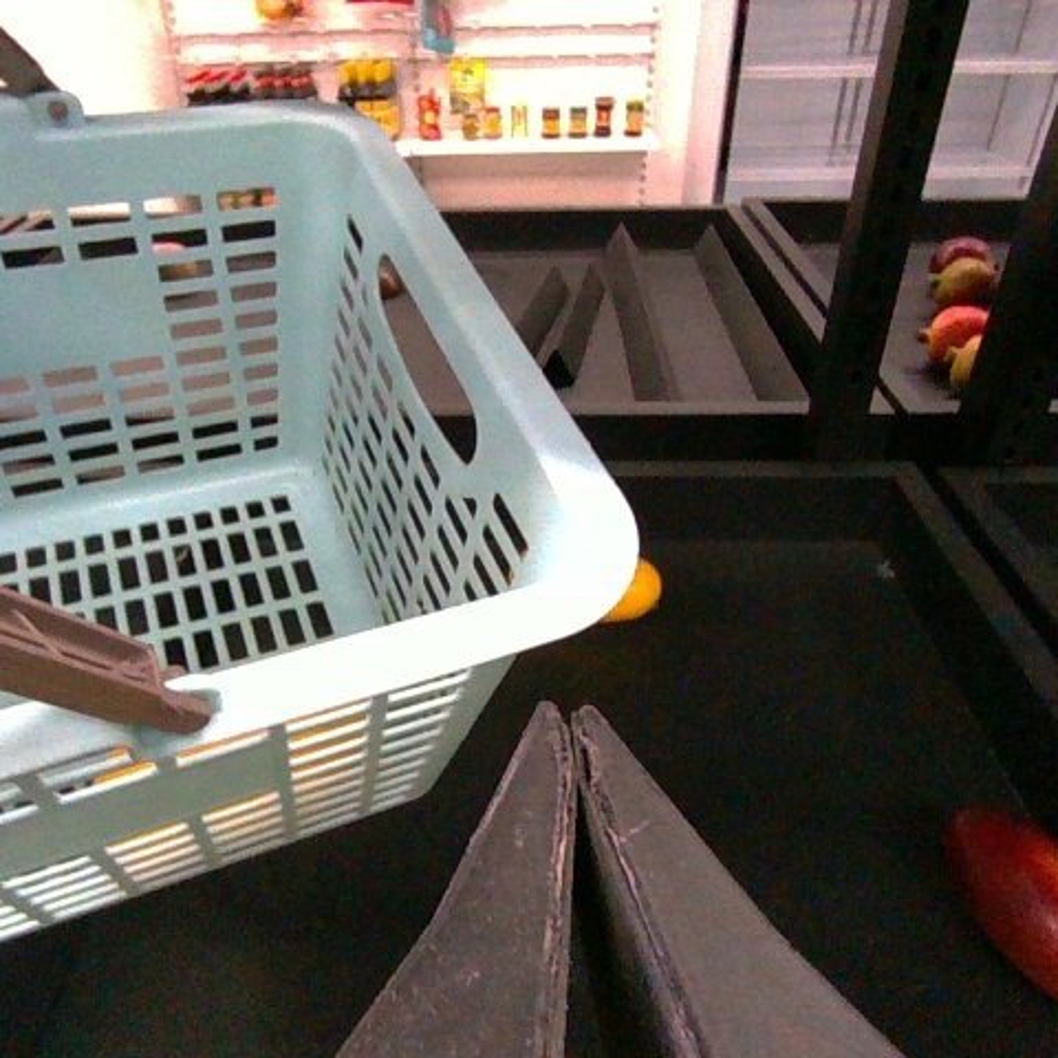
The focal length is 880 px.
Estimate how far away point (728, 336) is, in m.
1.111
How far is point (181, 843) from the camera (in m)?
0.272
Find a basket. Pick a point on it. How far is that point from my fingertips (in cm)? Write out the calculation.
Where the fingertips would meet: at (563, 736), depth ≈ 10.0 cm
Basket: at (100, 369), depth ≈ 40.9 cm
Ahead = object depth - fingertip depth = 40.9 - 10.0 = 30.9 cm
Right of the fingertips ≈ -19.2 cm
Down from the fingertips ≈ -10.2 cm
Straight-line distance = √(ahead² + right² + down²) = √(30.9² + (-19.2)² + (-10.2)²) = 37.8 cm
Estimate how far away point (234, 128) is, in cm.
36.6
